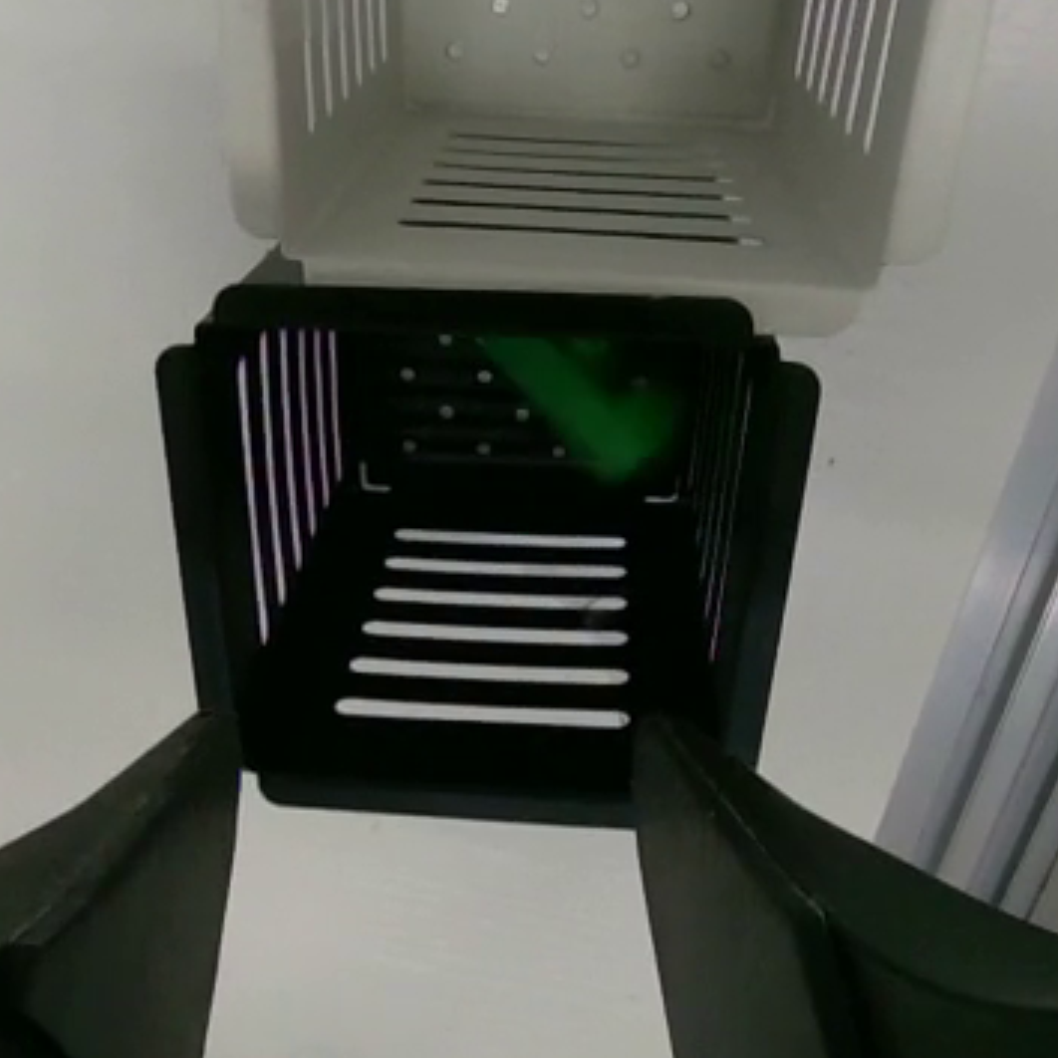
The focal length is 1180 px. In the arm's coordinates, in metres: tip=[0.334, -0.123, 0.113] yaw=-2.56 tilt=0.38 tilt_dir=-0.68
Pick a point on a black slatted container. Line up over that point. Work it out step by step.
Black slatted container: at (443, 611)
Where the gripper would land: (509, 390)
Gap right in the image ~ -0.009 m
Gap up in the image ~ -0.026 m
Image right, in the arm's axes = (cos(yaw), sin(yaw)) = (cos(-2.56), sin(-2.56)) = (-0.836, -0.549)
Image up, in the arm's axes = (-sin(yaw), cos(yaw)) = (0.549, -0.836)
Move = gap right * image right + gap up * image up = -0.009 * (-0.836, -0.549) + (-0.026) * (0.549, -0.836) = (-0.007, 0.027) m
New position = tip + move = (0.334, -0.123) + (-0.007, 0.027) = (0.327, -0.096) m
Distance to move = sqrt((-0.007)**2 + 0.027**2) = 0.028 m
Lined up to begin with (within 0.02 m)? 0.028 >= 0.02, so no
